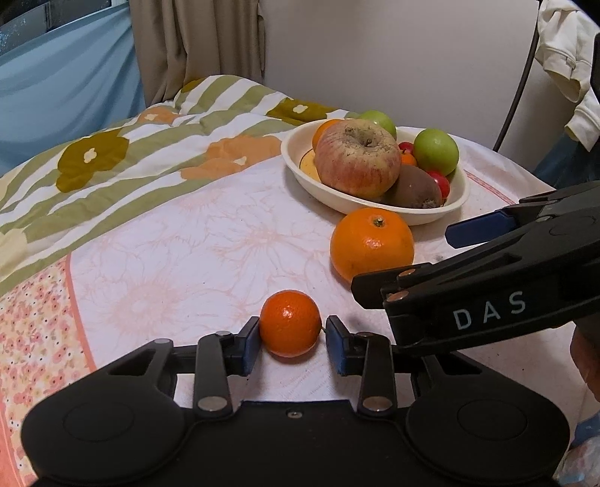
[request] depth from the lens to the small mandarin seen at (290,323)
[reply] 5.3 inches
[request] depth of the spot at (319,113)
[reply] 31.9 inches
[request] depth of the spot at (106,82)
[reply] 34.4 inches
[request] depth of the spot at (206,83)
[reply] 35.8 inches
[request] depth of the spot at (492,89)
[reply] 23.2 inches
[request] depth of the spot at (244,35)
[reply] 41.0 inches
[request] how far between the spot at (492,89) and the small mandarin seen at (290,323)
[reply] 37.5 inches
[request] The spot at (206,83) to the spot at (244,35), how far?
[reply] 17.4 inches
